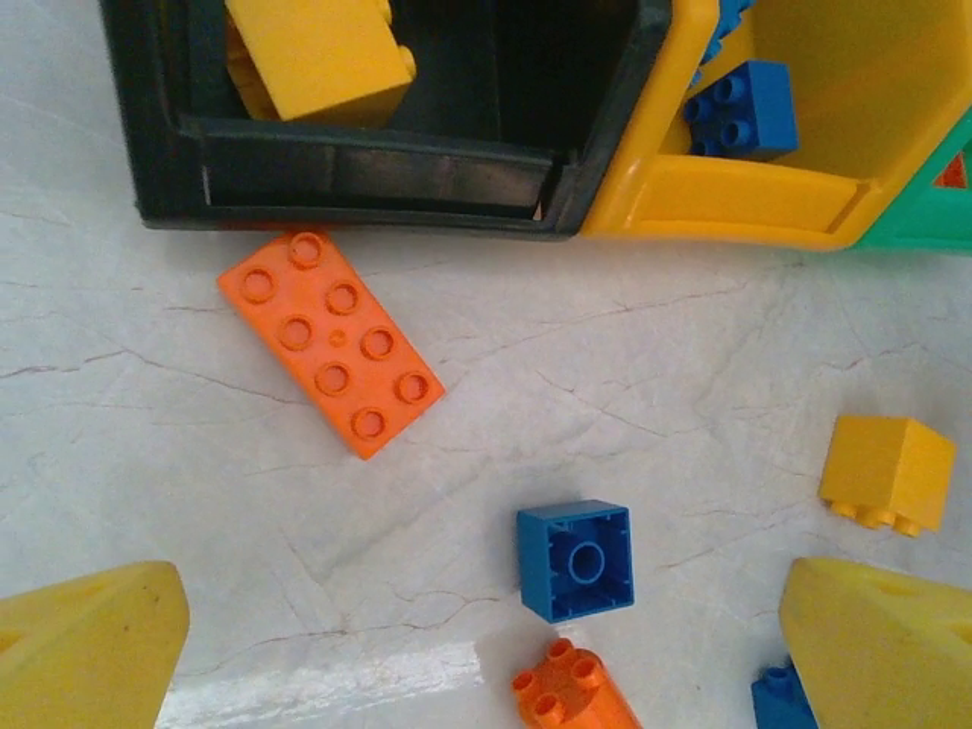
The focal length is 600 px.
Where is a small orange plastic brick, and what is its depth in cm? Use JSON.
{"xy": [295, 289], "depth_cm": 16.2}
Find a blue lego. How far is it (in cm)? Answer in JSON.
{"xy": [574, 545], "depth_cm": 18.7}
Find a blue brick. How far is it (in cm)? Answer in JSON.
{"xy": [781, 705], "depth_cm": 22.5}
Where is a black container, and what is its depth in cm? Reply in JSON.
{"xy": [497, 67], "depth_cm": 20.6}
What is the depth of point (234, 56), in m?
0.165
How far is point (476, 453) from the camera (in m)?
0.200
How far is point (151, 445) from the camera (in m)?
0.164
